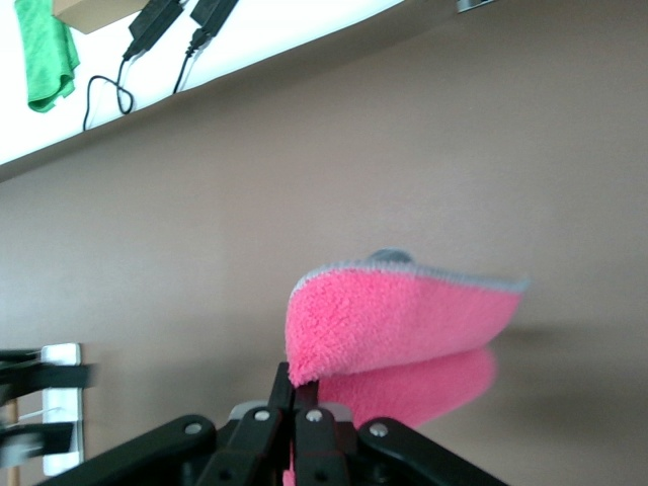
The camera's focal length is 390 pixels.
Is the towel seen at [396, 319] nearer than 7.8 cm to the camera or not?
no
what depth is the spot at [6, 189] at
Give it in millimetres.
937 mm
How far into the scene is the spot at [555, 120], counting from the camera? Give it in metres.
0.426 m
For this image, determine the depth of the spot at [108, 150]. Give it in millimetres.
772 mm
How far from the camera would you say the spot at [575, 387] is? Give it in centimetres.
39.6 cm
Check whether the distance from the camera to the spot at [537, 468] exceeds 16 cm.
yes
